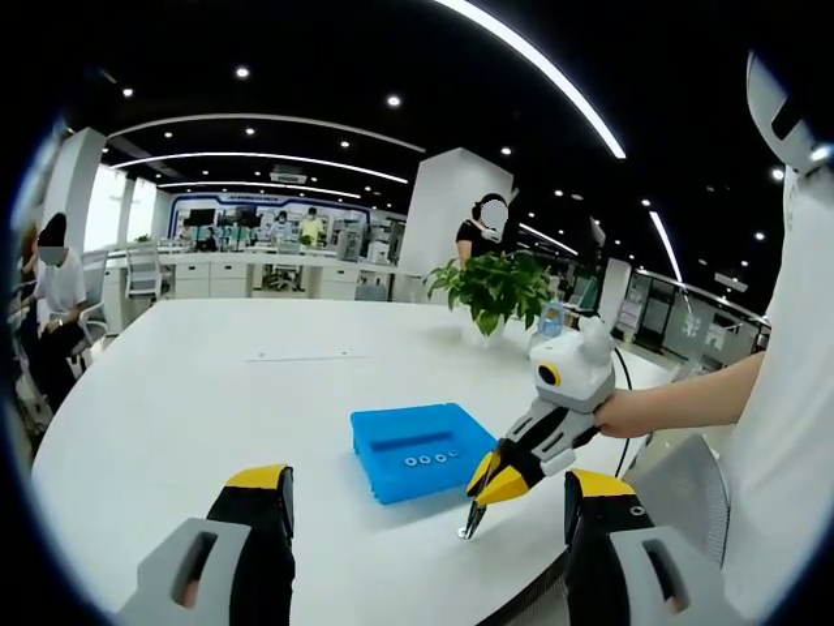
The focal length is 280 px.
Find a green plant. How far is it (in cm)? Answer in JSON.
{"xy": [502, 286], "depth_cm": 74.9}
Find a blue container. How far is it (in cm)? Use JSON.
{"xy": [418, 450], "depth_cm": 36.5}
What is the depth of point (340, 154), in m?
3.760
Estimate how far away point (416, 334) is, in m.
0.893
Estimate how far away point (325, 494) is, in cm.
25.5
